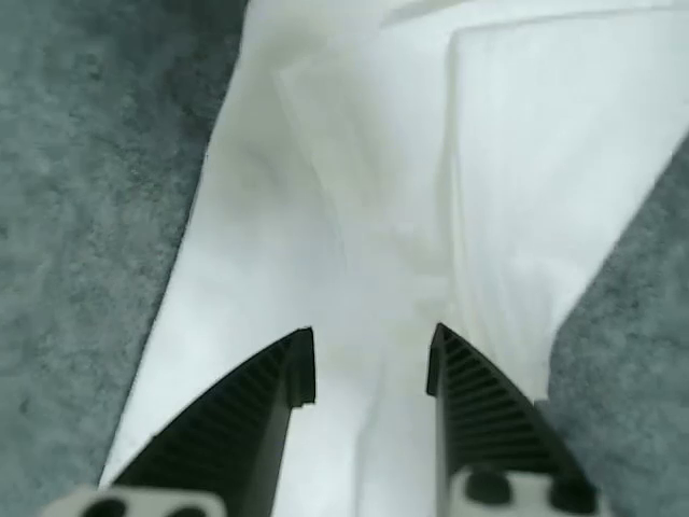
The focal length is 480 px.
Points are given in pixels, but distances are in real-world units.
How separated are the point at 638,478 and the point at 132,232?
22.6 centimetres

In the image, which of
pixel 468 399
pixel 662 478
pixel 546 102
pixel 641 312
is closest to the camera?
pixel 468 399

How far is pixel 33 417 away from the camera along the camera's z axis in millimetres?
209

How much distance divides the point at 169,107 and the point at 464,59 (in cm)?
9.7

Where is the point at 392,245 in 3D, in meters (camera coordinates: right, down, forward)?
(0.018, -0.005, 0.175)

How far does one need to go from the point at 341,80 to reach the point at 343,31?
14mm

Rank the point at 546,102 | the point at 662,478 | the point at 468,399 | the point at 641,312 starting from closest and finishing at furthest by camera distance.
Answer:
the point at 468,399 < the point at 546,102 < the point at 641,312 < the point at 662,478

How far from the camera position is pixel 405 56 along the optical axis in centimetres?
15.3

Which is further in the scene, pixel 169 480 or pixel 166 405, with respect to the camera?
pixel 166 405

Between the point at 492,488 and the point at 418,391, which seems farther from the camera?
the point at 418,391

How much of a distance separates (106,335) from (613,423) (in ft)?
0.67

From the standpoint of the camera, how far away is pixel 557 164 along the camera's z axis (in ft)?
0.53

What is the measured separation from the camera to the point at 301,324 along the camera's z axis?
7.37 inches

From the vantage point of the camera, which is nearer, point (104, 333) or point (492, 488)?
point (492, 488)

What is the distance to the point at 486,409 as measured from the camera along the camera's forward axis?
95 mm

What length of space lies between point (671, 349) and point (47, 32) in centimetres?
24.5

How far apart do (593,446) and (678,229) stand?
3.65 inches

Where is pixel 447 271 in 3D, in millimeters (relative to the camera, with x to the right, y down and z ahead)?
(38, 4, 177)

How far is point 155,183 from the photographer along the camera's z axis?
17.2cm

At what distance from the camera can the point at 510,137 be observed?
160 millimetres

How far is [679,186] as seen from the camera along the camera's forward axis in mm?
163

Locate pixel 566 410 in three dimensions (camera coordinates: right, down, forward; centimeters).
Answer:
(8.9, 6.0, 19.4)

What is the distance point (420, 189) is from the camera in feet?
0.55
